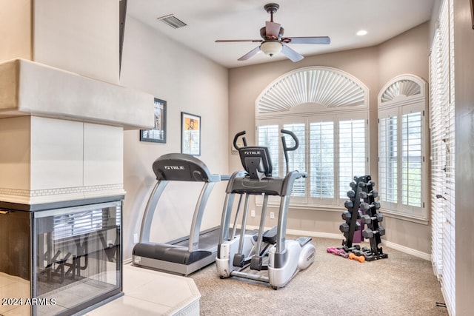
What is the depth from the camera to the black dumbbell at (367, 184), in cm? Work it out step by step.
Edge pixels: (358, 183), (375, 184)
Actual size across the view ≈ 23.3 cm
Apparent size = √((375 − 358)² + (184 − 183)²) = 17 px
Focal length ≈ 310 px
Depth = focal length × actual size ÷ apparent size = 310 × 23.3 ÷ 17 = 424.9 cm
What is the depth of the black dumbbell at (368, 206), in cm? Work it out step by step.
Edge pixels: (360, 206), (380, 206)
Actual size across the view ≈ 27.9 cm
Apparent size = 380 − 360 = 20 px
Depth = focal length × actual size ÷ apparent size = 310 × 27.9 ÷ 20 = 432.4 cm
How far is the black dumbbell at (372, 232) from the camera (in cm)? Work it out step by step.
Edge pixels: (362, 233), (385, 231)
Actual size across the view ≈ 31.0 cm
Apparent size = √((385 − 362)² + (233 − 231)²) = 23 px
Depth = focal length × actual size ÷ apparent size = 310 × 31.0 ÷ 23 = 417.8 cm
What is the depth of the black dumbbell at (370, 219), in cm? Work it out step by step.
Edge pixels: (360, 219), (382, 217)
Actual size across the view ≈ 30.4 cm
Apparent size = √((382 − 360)² + (219 − 217)²) = 22 px
Depth = focal length × actual size ÷ apparent size = 310 × 30.4 ÷ 22 = 428.4 cm
